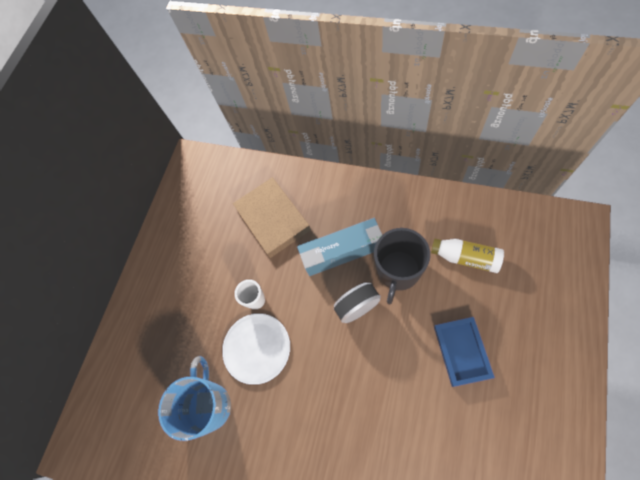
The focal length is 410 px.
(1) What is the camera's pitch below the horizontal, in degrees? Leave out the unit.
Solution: 67
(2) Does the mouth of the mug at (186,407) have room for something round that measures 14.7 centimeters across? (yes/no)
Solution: no
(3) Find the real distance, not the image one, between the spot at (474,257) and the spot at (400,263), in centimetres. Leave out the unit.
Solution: 13.8
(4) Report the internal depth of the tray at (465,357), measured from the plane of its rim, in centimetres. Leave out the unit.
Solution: 1.2
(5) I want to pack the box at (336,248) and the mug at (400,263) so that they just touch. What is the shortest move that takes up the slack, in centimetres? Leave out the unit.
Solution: 0.8
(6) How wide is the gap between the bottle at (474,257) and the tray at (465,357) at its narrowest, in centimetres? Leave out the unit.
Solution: 9.3
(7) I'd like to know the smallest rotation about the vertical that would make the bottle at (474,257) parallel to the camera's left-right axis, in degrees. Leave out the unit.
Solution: 17
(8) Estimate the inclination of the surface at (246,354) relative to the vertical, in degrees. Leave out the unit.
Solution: 90
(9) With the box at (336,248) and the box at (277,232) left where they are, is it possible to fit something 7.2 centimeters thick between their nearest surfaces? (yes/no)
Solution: no
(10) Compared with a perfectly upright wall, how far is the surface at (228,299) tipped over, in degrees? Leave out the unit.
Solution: 90
